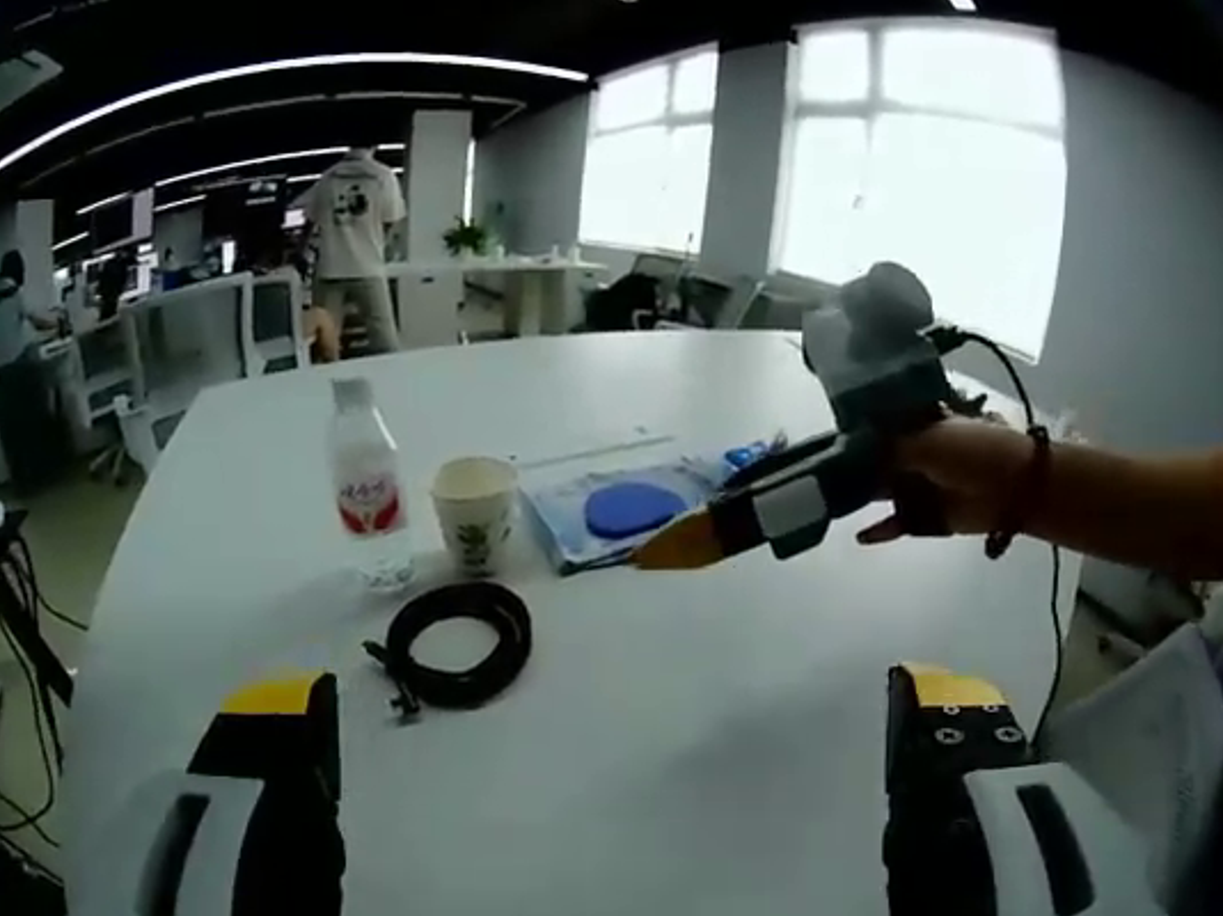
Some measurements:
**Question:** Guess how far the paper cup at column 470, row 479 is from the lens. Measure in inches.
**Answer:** 15.6 in

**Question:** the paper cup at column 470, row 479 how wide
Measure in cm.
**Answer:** 5.7 cm

